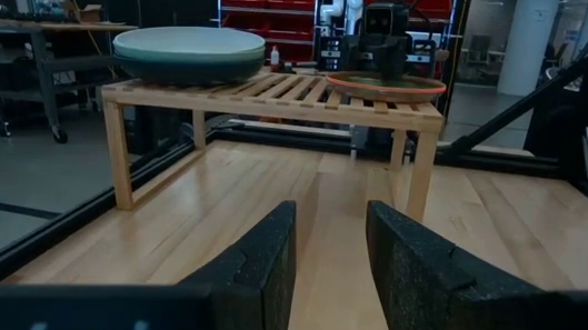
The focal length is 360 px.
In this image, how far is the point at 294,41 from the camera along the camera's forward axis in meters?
3.666

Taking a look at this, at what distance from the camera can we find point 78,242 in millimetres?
425

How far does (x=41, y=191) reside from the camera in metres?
2.487

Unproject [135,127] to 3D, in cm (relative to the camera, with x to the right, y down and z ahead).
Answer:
(-136.4, -32.6, 312.2)

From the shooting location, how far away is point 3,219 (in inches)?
83.99

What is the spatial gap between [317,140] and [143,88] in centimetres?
41.1

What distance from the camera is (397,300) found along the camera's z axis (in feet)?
0.269

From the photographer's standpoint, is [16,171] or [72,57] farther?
[72,57]

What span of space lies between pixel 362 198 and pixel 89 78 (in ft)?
13.331

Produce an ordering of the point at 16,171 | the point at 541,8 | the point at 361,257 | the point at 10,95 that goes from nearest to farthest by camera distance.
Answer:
1. the point at 361,257
2. the point at 16,171
3. the point at 10,95
4. the point at 541,8

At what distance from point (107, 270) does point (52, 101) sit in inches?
147.66

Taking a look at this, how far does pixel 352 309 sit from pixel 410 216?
14.1cm

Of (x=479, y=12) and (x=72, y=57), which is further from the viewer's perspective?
(x=479, y=12)

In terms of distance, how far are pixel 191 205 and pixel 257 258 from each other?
0.476 meters

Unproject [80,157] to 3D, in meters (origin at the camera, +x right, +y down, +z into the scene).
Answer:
(-1.814, -0.067, 3.097)

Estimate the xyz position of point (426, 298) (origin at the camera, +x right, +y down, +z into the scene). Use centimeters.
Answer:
(2.5, 2.5, 6.7)

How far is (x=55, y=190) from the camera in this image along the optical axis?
251.4cm

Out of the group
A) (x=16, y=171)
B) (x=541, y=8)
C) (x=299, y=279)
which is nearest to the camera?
(x=299, y=279)

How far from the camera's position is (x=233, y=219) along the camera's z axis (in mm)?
490

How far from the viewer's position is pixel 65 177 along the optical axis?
2.732 meters

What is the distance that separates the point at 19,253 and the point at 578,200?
2.623 ft

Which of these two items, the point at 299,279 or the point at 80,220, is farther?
the point at 80,220

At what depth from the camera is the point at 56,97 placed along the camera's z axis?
375.0 cm
